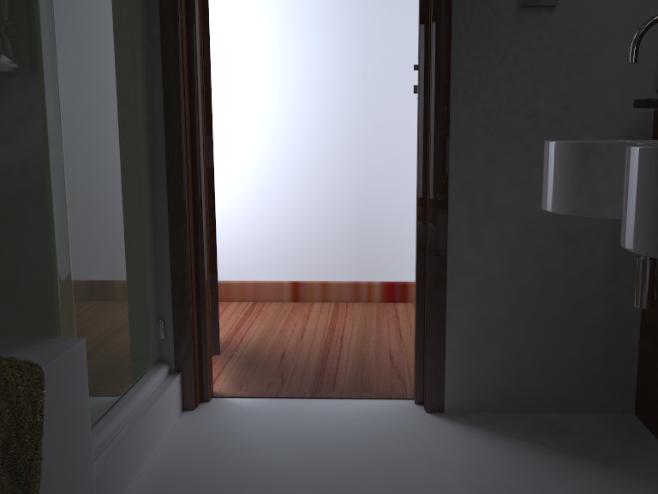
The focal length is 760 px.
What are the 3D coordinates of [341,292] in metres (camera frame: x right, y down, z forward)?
(0.07, 0.24, 3.98)

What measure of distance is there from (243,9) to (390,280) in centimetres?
156

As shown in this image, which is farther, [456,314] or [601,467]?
[456,314]

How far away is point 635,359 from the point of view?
235cm

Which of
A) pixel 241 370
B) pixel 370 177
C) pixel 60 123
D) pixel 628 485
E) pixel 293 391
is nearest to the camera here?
pixel 60 123

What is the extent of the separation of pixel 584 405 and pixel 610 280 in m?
0.41

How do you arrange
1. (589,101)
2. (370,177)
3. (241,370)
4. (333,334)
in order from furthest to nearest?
(370,177)
(333,334)
(241,370)
(589,101)

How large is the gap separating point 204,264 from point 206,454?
0.63 meters

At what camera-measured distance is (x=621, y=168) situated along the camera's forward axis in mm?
1631

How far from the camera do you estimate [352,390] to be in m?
2.63

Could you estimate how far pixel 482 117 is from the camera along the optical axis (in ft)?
7.46

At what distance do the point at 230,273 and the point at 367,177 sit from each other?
2.90 ft

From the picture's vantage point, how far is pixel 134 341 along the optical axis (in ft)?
7.16

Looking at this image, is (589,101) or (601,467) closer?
(601,467)

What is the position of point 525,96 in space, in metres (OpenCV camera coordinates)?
(0.59, -0.45, 2.26)

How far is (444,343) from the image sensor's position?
93.9 inches

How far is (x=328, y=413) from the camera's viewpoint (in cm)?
243

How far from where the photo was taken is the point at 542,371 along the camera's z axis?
2380 mm

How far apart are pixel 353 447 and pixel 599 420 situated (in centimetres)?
79

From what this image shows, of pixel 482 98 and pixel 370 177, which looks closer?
pixel 482 98

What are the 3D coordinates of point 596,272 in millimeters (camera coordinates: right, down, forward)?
(828, 78, 2322)

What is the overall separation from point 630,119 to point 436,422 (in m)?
1.09

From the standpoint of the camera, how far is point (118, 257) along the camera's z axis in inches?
80.6
